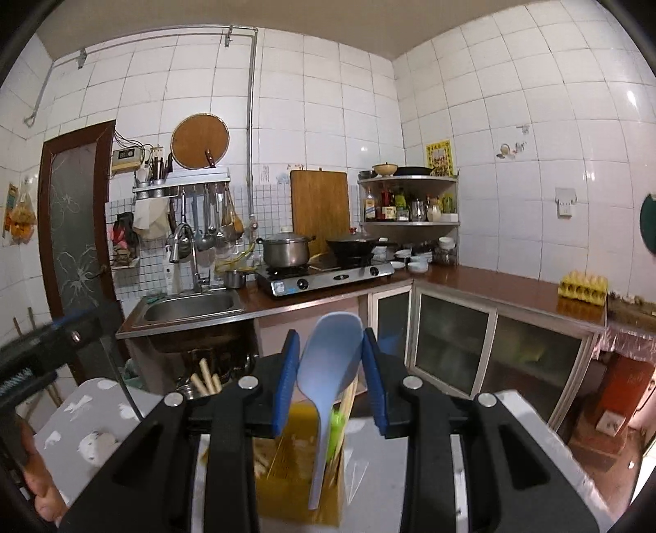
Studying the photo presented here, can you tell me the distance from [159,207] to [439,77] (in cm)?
222.1

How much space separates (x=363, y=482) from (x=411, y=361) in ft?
4.457

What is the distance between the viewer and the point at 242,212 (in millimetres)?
1460

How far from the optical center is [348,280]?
1287mm

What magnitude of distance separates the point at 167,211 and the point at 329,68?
162.5cm

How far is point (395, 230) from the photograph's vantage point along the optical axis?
1.978 meters

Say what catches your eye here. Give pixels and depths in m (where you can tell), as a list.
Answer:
- light blue plastic rice spoon (328, 361): 0.110 m
- grey-and-white patterned table (90, 418)
- sink (188, 308): 1.055 m
- egg tray (582, 287)

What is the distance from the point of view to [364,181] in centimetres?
178.2

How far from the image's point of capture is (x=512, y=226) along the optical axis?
1.300m

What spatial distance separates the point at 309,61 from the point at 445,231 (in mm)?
1731

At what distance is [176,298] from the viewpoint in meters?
1.189

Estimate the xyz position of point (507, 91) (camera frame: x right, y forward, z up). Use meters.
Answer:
(1.187, 1.041, 1.183)

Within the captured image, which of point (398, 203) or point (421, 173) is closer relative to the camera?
point (421, 173)

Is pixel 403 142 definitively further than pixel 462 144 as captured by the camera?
Yes

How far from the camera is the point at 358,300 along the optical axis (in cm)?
132.8

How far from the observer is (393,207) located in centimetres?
174.4

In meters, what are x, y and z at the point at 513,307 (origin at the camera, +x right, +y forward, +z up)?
(0.795, 0.871, -0.165)

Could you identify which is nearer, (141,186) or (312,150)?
(141,186)
